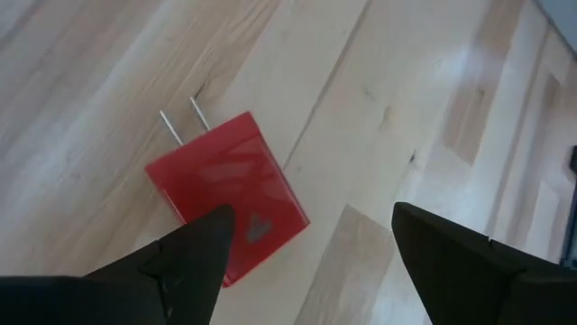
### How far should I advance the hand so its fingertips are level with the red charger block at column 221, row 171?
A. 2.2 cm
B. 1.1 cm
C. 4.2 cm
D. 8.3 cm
B

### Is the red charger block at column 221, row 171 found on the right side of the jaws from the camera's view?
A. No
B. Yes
A

